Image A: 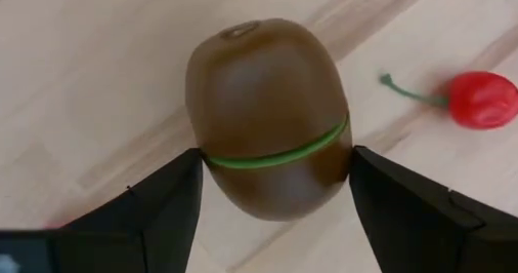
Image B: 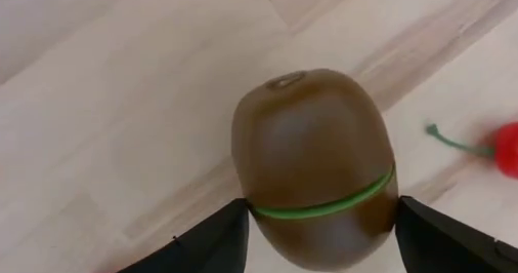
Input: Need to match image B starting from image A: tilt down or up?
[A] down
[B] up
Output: B
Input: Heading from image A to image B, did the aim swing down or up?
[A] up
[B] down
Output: A
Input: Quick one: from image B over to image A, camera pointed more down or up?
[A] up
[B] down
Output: B
